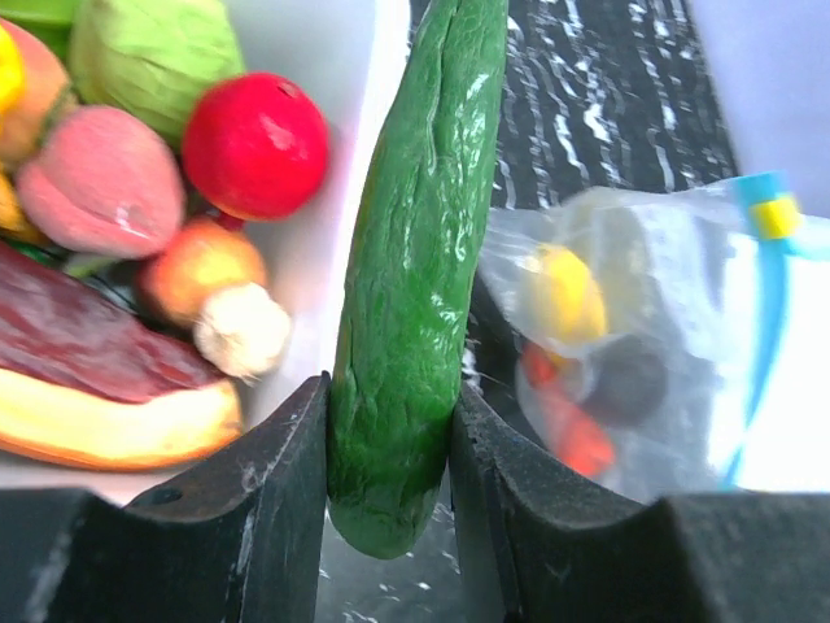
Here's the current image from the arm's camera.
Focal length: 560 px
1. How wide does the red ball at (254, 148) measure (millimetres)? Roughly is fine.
around 68 millimetres
